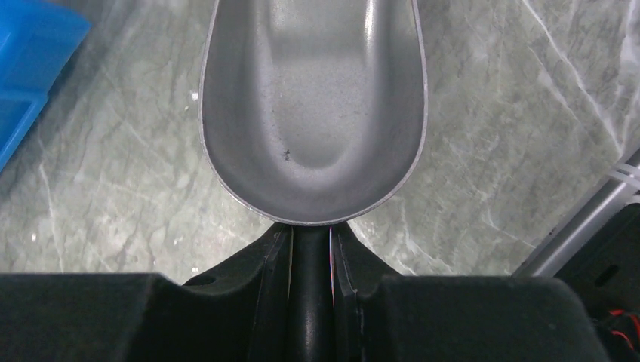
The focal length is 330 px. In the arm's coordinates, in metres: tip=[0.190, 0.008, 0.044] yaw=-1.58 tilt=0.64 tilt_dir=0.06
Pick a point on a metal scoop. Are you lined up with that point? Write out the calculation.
Metal scoop: pixel (313, 113)
Where the gripper would land if it went straight down: (313, 220)
Offset right in the picture ≈ 0.000 m
Offset up in the picture ≈ 0.047 m
Picture right, in the arm's axes = (cos(yaw), sin(yaw)) = (cos(-1.58), sin(-1.58)) = (-0.009, -1.000)
Picture up, in the arm's axes = (-sin(yaw), cos(yaw)) = (1.000, -0.009)
Move = offset right * picture right + offset up * picture up = 0.000 * (-0.009, -1.000) + 0.047 * (1.000, -0.009) = (0.047, 0.000) m
New position = tip + move = (0.190, 0.008) + (0.047, 0.000) = (0.237, 0.008) m
Length of the move = sqrt(0.047^2 + 0.000^2) = 0.047 m
Lined up (within 0.02 m)? 0.047 >= 0.02, so no
